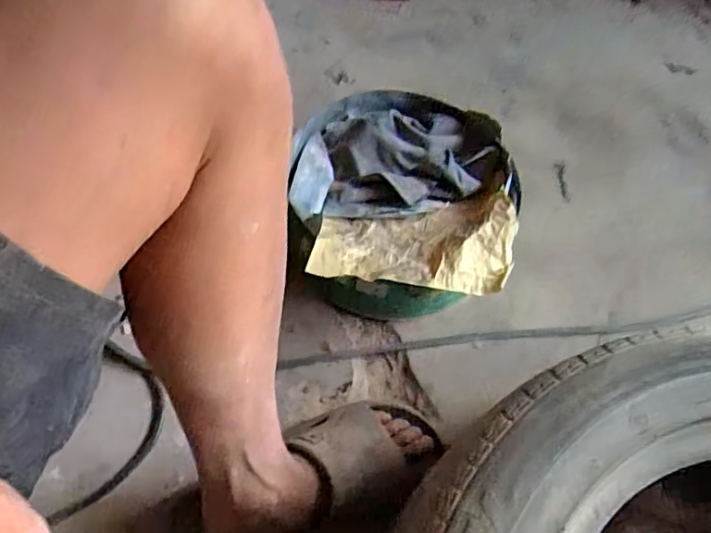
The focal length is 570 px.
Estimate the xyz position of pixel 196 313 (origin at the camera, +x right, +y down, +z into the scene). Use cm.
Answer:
(-9.6, 2.8, 34.5)

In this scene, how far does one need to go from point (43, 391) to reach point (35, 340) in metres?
0.028

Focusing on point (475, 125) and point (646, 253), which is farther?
point (646, 253)

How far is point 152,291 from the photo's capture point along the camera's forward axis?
1.091 ft

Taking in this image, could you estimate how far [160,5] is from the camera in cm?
23.4

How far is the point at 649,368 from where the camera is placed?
0.423 metres

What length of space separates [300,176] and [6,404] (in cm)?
45.6

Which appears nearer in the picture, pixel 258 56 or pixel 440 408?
pixel 258 56

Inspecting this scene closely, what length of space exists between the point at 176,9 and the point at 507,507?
0.339 meters

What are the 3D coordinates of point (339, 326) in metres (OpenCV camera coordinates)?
(-0.019, 0.068, 0.651)

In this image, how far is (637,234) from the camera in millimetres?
737

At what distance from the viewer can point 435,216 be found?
630 millimetres

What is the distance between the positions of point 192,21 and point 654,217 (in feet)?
2.248

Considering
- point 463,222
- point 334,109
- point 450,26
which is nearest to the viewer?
point 463,222

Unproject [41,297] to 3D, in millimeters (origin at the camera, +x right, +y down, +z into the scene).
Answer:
(-139, 14, 252)

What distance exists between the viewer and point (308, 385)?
0.612 metres

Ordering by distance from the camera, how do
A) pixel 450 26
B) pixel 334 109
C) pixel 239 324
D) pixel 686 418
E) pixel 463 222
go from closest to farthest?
pixel 239 324, pixel 686 418, pixel 463 222, pixel 334 109, pixel 450 26

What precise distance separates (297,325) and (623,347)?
13.44 inches

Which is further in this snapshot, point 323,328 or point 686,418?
point 323,328

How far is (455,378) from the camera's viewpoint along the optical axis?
63.2 centimetres

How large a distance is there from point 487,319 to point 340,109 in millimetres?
308

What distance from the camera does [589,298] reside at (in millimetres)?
691

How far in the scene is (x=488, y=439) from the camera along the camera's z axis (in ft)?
1.324
